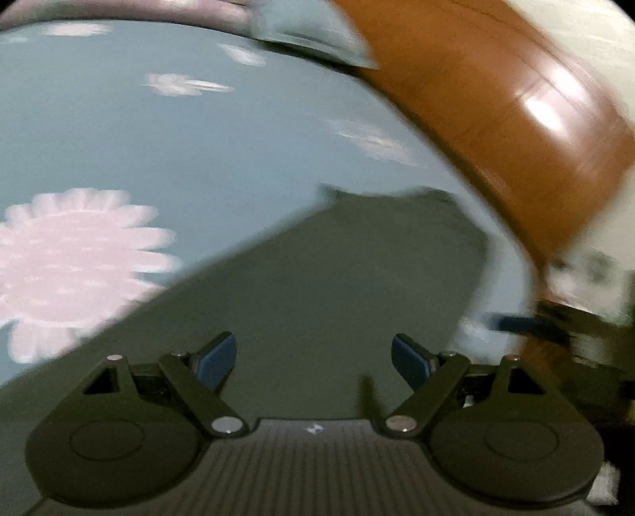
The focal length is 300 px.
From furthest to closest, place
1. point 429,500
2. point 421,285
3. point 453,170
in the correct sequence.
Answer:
1. point 453,170
2. point 421,285
3. point 429,500

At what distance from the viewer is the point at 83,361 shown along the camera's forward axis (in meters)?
0.104

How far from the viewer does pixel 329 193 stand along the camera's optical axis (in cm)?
28.8

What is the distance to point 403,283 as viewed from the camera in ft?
0.916

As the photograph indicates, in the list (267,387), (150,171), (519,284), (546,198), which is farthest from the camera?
(546,198)

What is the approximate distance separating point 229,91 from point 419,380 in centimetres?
42.7

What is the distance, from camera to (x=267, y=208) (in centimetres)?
25.3

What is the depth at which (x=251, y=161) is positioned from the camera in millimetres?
285

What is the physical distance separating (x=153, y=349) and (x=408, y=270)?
248 millimetres

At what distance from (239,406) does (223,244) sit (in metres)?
0.115

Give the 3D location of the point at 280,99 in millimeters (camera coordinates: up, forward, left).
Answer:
(276, 427, 56)

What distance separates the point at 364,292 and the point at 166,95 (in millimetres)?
321

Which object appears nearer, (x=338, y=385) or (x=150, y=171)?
(x=338, y=385)

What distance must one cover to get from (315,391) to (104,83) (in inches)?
15.78

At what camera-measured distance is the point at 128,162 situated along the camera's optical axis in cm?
20.0

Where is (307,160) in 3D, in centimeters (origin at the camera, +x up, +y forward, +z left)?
(13.1, 34.3, 0.8)

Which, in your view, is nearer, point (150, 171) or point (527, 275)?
point (150, 171)

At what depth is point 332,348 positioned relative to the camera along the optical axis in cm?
19.1

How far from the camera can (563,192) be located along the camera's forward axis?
0.563 meters

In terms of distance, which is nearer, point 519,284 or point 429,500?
point 429,500

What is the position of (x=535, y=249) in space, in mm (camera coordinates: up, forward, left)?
(52, 648, -604)

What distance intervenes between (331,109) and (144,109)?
1.246 ft

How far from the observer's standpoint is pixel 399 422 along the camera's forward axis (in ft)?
0.203
